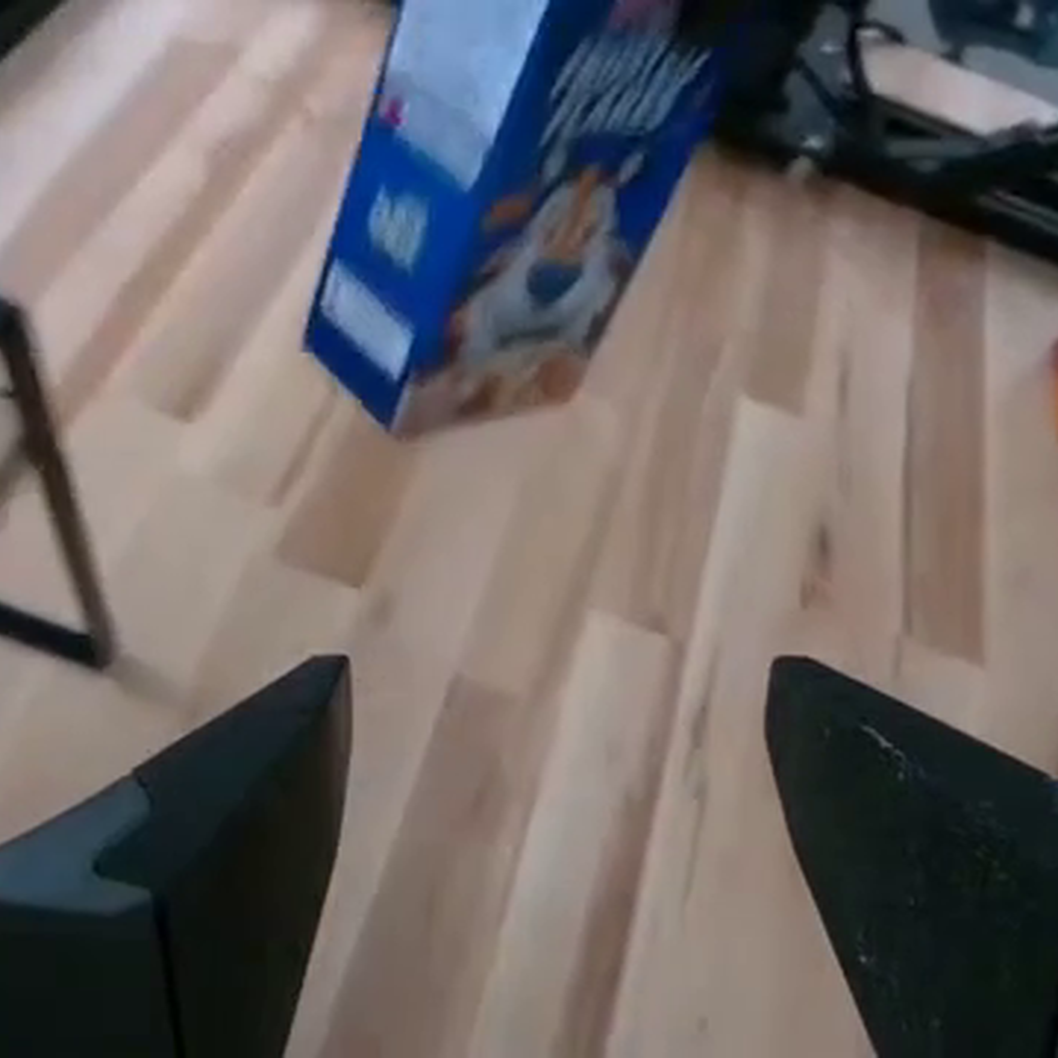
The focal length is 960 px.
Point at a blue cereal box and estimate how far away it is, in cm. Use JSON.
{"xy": [542, 107], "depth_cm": 19.3}
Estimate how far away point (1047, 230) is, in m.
0.575
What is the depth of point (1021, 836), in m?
0.065
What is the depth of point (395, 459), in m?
0.409
